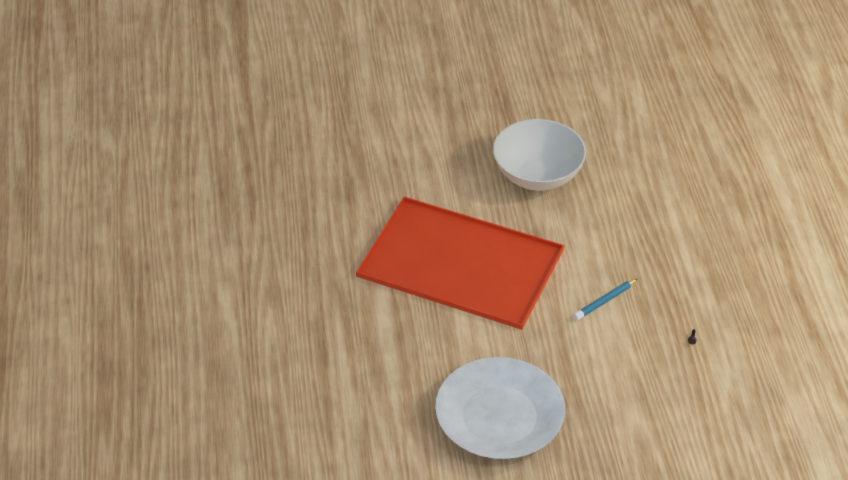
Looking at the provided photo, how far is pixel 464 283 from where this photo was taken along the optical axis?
2853 mm

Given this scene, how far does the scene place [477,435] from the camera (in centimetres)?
262.6

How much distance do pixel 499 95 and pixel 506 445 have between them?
833mm

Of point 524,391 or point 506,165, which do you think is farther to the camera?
point 506,165

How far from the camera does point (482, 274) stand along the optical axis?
2867 mm

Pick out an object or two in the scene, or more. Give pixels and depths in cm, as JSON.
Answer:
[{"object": "tray", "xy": [461, 262], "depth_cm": 288.7}, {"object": "marker", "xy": [603, 299], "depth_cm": 281.6}]

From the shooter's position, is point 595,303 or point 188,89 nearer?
point 595,303

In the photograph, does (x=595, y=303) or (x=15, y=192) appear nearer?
(x=595, y=303)

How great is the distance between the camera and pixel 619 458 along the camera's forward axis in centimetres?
260.1

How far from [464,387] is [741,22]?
1.102 metres

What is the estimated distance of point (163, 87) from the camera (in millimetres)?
3209

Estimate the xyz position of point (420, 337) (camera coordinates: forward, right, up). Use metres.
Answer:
(2.772, -0.006, -0.160)

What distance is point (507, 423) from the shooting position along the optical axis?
264.3 centimetres

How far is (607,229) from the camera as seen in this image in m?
2.948

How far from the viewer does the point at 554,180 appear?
9.676ft

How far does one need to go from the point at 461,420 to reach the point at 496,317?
220 millimetres

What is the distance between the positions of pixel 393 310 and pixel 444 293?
0.093 metres

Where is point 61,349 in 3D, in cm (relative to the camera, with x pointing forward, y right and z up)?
(275.1, -59.1, -17.8)
